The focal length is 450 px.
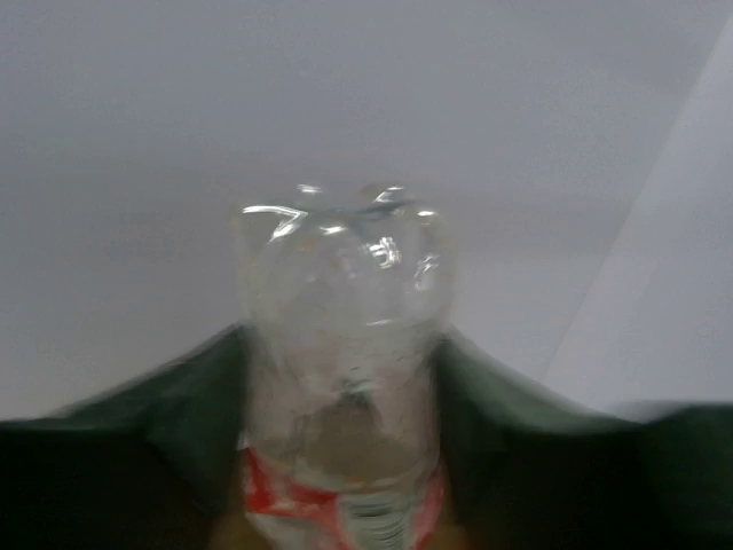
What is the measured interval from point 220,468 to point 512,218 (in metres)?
0.41

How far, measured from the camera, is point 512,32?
1.141 ft

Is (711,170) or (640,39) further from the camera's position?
(711,170)

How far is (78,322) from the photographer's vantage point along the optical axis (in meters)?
0.26

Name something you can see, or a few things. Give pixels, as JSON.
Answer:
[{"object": "red-label bottle", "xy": [340, 332]}]

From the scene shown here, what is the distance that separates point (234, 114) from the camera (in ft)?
0.83

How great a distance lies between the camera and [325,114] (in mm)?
287

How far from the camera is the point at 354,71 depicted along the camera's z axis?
0.29 metres

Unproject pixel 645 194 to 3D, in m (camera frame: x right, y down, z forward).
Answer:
(0.362, -0.107, 0.561)

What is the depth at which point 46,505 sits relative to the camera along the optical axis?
56 mm

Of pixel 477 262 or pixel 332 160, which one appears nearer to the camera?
pixel 332 160

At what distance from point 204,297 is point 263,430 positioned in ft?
0.60

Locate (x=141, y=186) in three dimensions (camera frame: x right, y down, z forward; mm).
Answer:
(-118, -51, 243)

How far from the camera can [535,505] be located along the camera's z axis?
62 mm

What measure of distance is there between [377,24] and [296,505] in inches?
10.75

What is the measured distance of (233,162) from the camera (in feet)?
0.87

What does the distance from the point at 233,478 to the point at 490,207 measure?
0.37 metres
